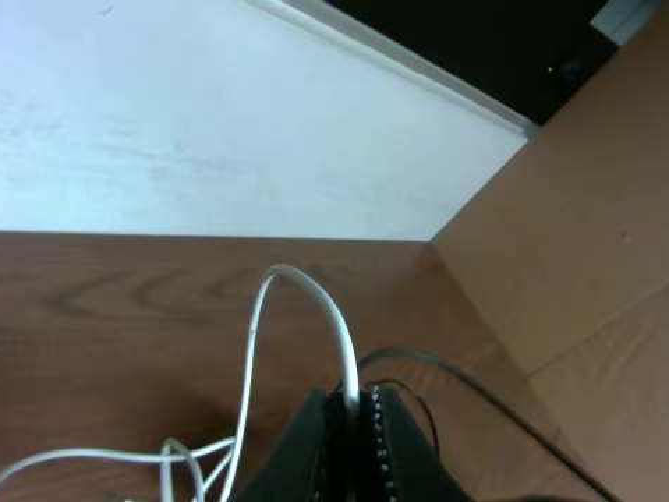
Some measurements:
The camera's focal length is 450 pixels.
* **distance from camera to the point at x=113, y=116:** 19.2 inches
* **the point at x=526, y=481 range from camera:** 30.7 inches
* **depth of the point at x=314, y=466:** 2.5 inches
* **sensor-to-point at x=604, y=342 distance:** 35.9 inches
